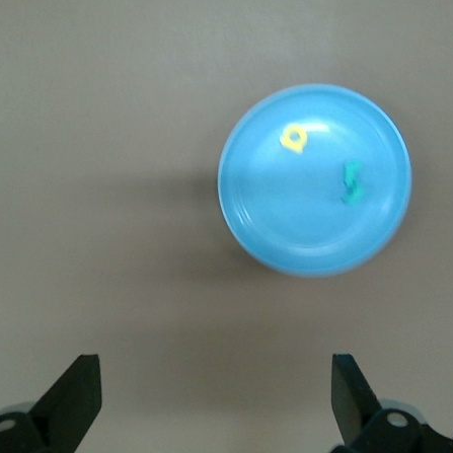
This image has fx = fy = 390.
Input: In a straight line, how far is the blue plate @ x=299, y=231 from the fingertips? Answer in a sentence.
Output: The distance separating the blue plate @ x=299, y=231 from the fingertips is 0.281 m.
